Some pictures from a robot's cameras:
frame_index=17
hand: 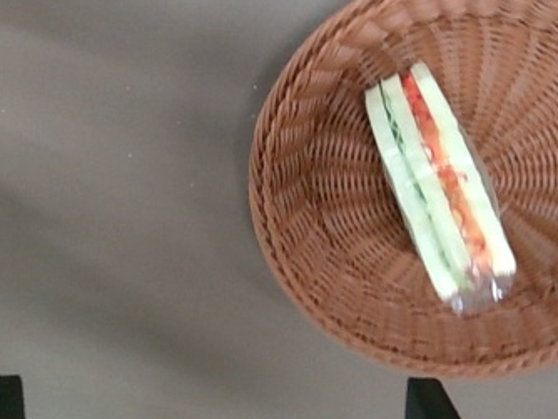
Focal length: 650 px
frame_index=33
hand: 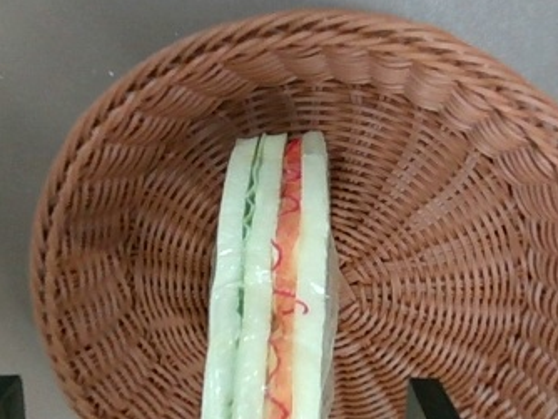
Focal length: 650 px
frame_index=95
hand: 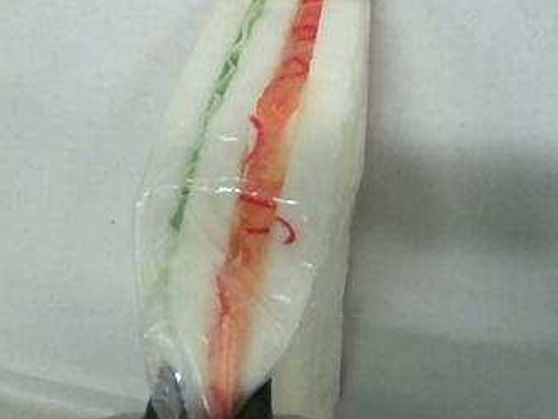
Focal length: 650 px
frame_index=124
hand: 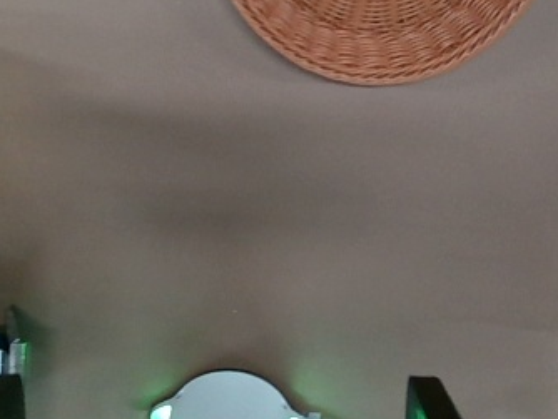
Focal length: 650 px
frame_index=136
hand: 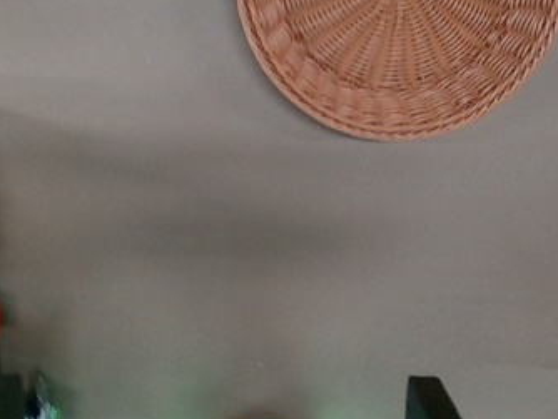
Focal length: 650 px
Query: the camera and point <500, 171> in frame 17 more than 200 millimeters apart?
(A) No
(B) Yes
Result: (B) Yes
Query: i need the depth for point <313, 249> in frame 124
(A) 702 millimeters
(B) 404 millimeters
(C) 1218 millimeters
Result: (A) 702 millimeters
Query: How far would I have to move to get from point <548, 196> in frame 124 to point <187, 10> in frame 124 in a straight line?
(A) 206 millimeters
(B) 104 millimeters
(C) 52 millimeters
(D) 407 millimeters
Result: (D) 407 millimeters
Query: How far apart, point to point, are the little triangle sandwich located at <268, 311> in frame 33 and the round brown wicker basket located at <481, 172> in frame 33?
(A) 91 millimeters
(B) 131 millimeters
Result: (B) 131 millimeters
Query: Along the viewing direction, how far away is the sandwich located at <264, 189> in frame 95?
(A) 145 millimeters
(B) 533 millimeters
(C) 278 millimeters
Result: (A) 145 millimeters
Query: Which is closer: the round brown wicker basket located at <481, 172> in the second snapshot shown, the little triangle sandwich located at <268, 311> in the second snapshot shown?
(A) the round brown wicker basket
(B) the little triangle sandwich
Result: (B) the little triangle sandwich
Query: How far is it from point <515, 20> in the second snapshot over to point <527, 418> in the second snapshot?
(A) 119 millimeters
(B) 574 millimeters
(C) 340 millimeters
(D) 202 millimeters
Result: (D) 202 millimeters
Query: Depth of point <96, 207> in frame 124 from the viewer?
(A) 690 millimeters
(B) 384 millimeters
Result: (A) 690 millimeters
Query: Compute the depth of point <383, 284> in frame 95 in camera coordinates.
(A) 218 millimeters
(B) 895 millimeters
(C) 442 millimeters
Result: (A) 218 millimeters
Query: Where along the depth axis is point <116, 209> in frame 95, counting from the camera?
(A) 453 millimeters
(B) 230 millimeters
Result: (B) 230 millimeters
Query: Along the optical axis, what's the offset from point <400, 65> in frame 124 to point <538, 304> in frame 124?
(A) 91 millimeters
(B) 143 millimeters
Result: (B) 143 millimeters
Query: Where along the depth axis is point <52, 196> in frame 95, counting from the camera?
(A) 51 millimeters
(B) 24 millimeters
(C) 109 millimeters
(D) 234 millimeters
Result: (D) 234 millimeters
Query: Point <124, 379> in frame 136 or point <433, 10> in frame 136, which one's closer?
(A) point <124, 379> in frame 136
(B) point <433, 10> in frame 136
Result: (B) point <433, 10> in frame 136
